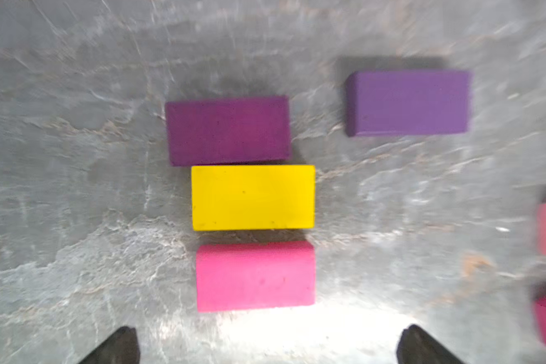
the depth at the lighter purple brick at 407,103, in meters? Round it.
0.14 m
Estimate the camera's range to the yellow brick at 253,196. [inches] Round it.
5 in
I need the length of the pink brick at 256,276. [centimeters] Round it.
6 cm
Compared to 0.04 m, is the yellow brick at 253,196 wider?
no
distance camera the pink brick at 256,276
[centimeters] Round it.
14 cm
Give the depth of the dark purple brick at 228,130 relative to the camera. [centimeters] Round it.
13 cm
